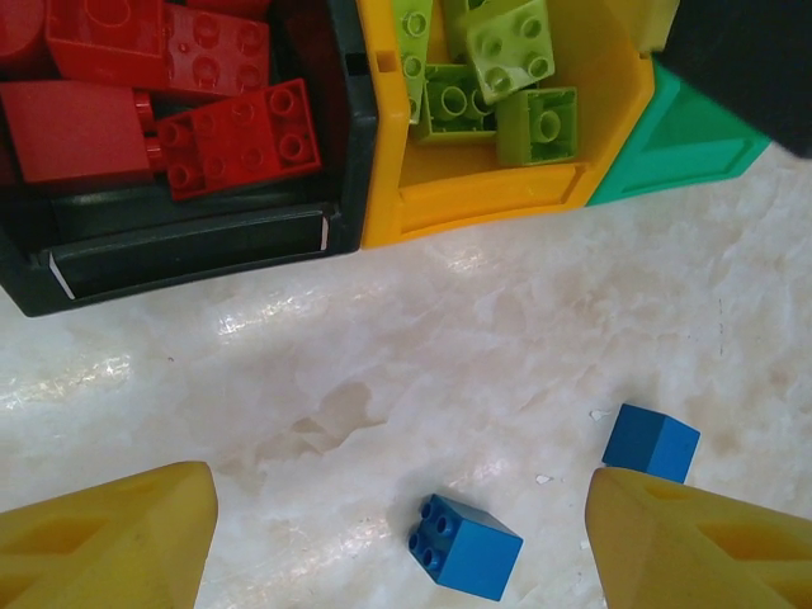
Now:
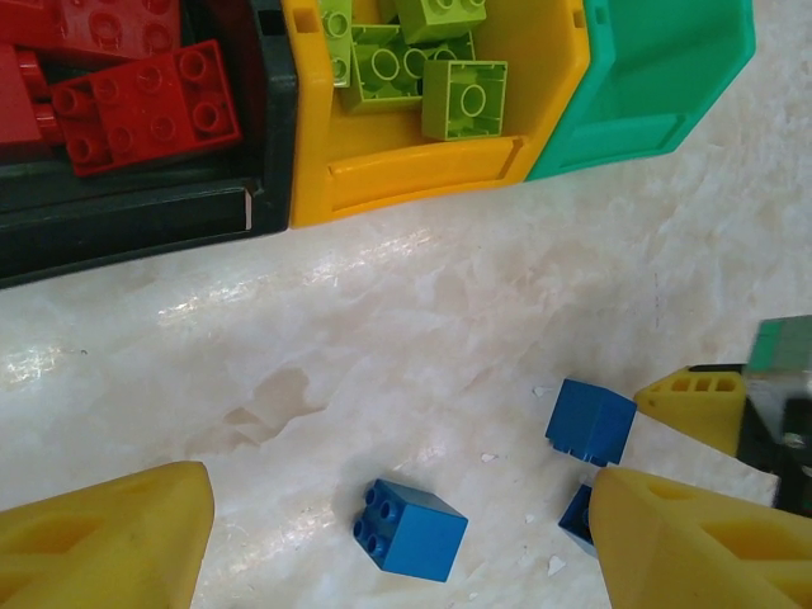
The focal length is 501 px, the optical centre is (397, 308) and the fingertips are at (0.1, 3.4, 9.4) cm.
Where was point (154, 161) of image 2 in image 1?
[242, 187]
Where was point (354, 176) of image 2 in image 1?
[423, 201]
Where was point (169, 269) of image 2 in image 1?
[248, 285]
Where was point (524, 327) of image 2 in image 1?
[582, 350]
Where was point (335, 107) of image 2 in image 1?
[408, 139]
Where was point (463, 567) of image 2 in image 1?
[517, 588]
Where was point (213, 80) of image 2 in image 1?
[299, 114]
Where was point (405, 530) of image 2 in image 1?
[460, 545]
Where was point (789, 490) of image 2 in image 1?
out of view
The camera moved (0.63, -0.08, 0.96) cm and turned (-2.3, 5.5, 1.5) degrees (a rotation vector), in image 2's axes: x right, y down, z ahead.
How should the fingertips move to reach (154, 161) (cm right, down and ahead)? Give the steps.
In image 1: (242, 187)
Lens distortion: small
Without the rotation = (242, 187) rotated by (2.3, -5.5, -1.5) degrees = (182, 166)
Disparity in x = 182 − 154 = 28 px
Pixels from centre = 182 − 397 = -215 px
Depth = (focal length × move right − pixels from centre × move ahead) / disparity = (501 × 0.63 − (-215) × 0.96) / 28 = (315.63 − (-206.4)) / 28 = 522.03 / 28 = 18.6 cm
Right of the camera = (x − centre x) × depth / focal length = (154 − 397) × 18.6 / 501 = -9.0 cm
Down from the camera = (y − centre y) × depth / focal length = (161 − 308) × 18.6 / 501 = -5.5 cm
From the fingertips = (right, down, depth) − fingertips = (-9.0, -5.5, 18.6) − (0.1, 3.4, 9.4) = (-9.1, -8.9, 9.2) cm
If I closed now, would that point be between the fingertips? no
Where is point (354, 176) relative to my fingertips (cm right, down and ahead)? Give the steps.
In image 1: (423, 201)
Lens distortion: small
Without the rotation = (423, 201) rotated by (2.3, -5.5, -1.5) degrees = (372, 180)
Disparity in x = 372 − 354 = 18 px
Pixels from centre = 372 − 397 = -25 px
Depth = (focal length × move right − pixels from centre × move ahead) / disparity = (501 × 0.63 − (-25) × 0.96) / 18 = (315.63 − (-24)) / 18 = 339.63 / 18 = 18.9 cm
Right of the camera = (x − centre x) × depth / focal length = (354 − 397) × 18.9 / 501 = -1.6 cm
Down from the camera = (y − centre y) × depth / focal length = (176 − 308) × 18.9 / 501 = -5.0 cm
From the fingertips = (right, down, depth) − fingertips = (-1.6, -5.0, 18.9) − (0.1, 3.4, 9.4) = (-1.7, -8.4, 9.5) cm
If I closed now, would that point be between the fingertips? no
